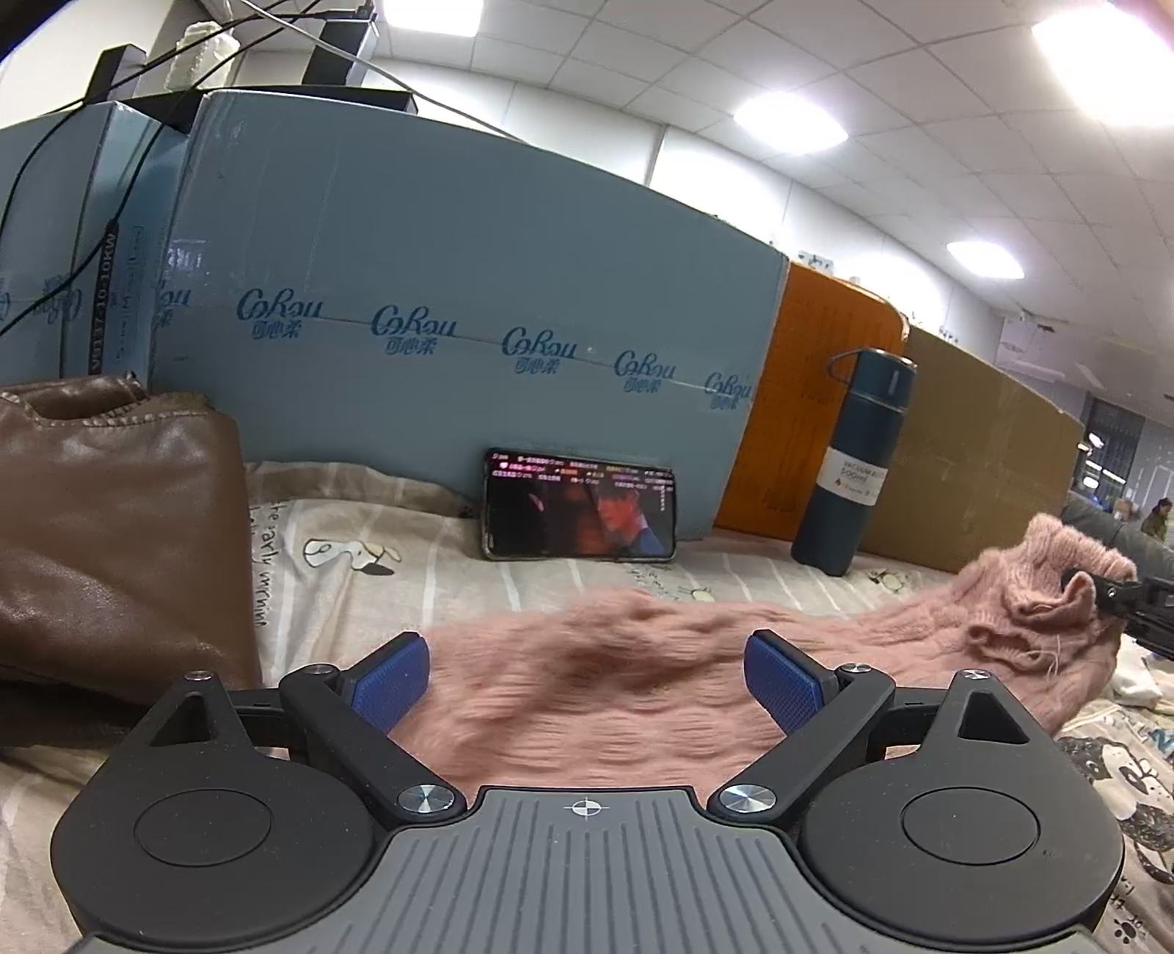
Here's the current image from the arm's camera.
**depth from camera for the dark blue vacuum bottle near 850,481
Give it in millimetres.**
About 479 mm.

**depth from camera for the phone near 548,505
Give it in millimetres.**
About 379 mm.

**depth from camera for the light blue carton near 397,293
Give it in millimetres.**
About 301 mm.

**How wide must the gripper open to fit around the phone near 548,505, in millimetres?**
It measures about 72 mm.

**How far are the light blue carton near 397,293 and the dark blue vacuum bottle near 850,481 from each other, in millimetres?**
Close to 418 mm.

